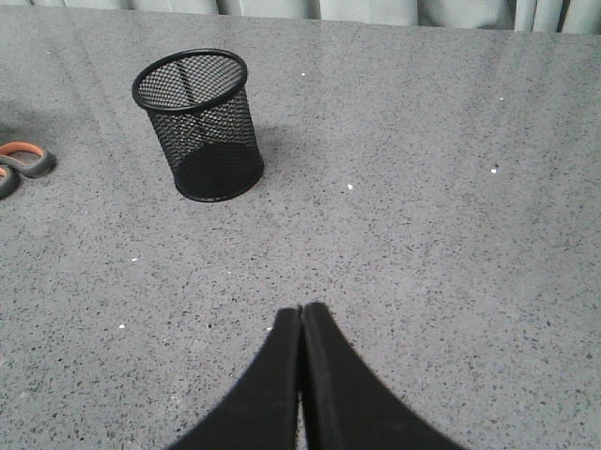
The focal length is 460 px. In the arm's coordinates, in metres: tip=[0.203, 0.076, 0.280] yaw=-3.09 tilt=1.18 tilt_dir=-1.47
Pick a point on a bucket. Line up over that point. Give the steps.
Bucket: at (199, 124)
Where the gripper would land: below the image
Error right in the image ≈ -0.081 m
Error up in the image ≈ 0.227 m
Image right, in the arm's axes = (cos(yaw), sin(yaw)) = (cos(-3.09), sin(-3.09)) = (-0.999, -0.052)
Image up, in the arm's axes = (-sin(yaw), cos(yaw)) = (0.052, -0.999)
Move = error right × image right + error up × image up = -0.081 × (-0.999, -0.052) + 0.227 × (0.052, -0.999) = (0.093, -0.223) m
Goal = tip + move = (0.203, 0.076) + (0.093, -0.223) = (0.296, -0.147) m
Length of the move = √(0.093² + (-0.223)²) = 0.242 m
Already lined up (within 0.02 m)? 0.242 ≥ 0.02, so no
